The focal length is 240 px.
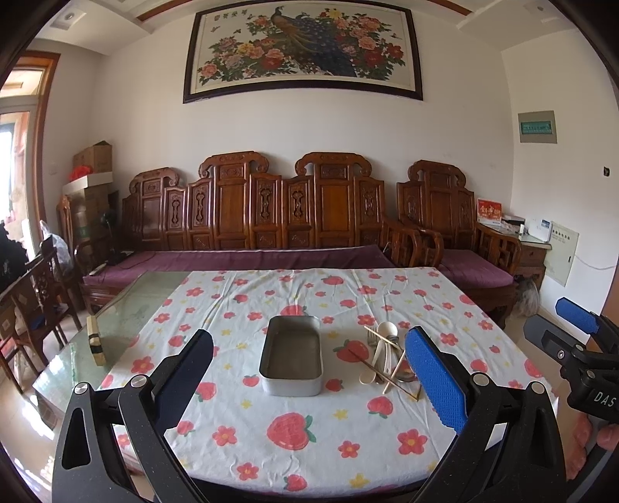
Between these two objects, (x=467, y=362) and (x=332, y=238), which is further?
(x=332, y=238)

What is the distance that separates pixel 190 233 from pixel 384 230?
4.491 feet

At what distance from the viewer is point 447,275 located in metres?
1.110

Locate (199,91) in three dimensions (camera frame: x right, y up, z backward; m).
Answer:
(-0.831, 1.294, -1.307)

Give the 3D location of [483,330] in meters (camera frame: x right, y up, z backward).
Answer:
(0.519, -0.201, -0.551)

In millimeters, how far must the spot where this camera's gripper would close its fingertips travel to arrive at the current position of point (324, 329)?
510

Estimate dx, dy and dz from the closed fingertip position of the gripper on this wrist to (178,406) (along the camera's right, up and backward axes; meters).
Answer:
(-0.050, -0.021, 0.061)

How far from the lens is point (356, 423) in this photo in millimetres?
348

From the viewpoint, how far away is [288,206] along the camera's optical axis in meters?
1.566

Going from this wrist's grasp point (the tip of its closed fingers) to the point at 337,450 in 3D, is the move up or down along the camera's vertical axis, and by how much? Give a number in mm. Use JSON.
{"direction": "down", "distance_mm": 271}

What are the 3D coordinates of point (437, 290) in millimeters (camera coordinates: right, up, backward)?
(478, -102, -793)

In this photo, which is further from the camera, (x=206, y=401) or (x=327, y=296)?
(x=327, y=296)

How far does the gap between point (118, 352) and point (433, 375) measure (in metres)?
0.712

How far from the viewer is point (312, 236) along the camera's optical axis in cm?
159.2

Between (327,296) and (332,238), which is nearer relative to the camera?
(327,296)

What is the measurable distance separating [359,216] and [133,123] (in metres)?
2.059

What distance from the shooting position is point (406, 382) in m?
0.428

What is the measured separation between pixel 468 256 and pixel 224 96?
2.081 m

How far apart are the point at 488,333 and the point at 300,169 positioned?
1.434 meters

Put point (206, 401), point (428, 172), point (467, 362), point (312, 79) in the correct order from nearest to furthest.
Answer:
1. point (206, 401)
2. point (467, 362)
3. point (312, 79)
4. point (428, 172)

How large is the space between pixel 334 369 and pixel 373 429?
169 mm

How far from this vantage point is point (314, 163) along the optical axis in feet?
4.959

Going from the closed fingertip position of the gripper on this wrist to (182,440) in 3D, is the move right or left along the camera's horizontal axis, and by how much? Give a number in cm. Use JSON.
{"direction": "left", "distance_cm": 22.1}

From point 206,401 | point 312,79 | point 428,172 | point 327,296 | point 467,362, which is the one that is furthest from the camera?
point 428,172

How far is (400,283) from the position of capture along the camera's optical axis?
861 millimetres

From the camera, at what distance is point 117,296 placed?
2.384 feet

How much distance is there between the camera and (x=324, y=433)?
0.332 m
